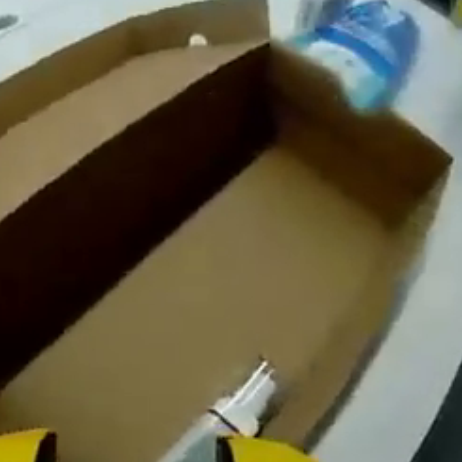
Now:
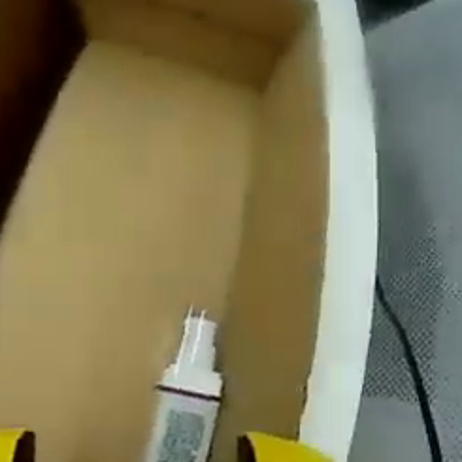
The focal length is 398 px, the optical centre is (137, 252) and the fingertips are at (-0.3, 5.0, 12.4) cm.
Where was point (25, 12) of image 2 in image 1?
[230, 100]
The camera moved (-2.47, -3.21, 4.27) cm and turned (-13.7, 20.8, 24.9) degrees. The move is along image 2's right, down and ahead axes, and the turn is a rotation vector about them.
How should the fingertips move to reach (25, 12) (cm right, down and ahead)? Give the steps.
Same point in image 1: (230, 100)
Lens distortion: too large to triangulate
Depth ≈ 17.3 cm
Right of the camera ≈ -5.8 cm
Down from the camera ≈ -12.4 cm
Offset = (right, down, depth) - fingertips = (-5.8, -12.4, 17.3) - (-0.3, 5.0, 12.4) = (-5.5, -17.4, 4.9) cm
If I closed now, would that point be between the fingertips? no
